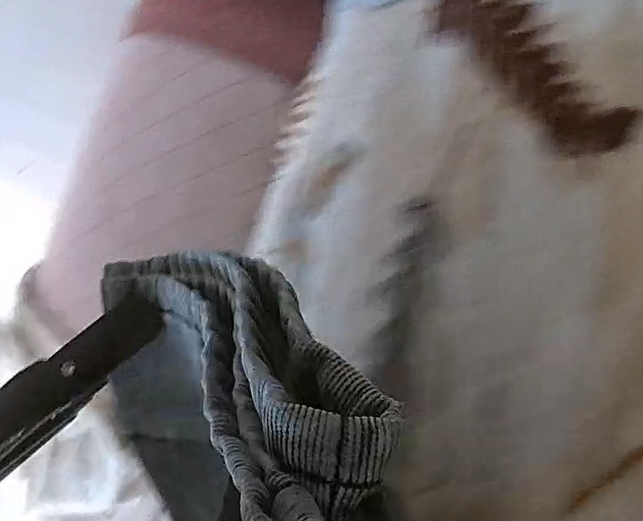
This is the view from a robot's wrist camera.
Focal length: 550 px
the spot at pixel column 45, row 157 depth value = 756 millimeters.
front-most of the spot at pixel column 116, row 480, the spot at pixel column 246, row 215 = The spot at pixel column 116, row 480.
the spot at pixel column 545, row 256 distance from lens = 190 millimeters.
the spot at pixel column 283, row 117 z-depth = 540 millimeters.
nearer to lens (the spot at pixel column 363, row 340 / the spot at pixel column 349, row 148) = The spot at pixel column 363, row 340.
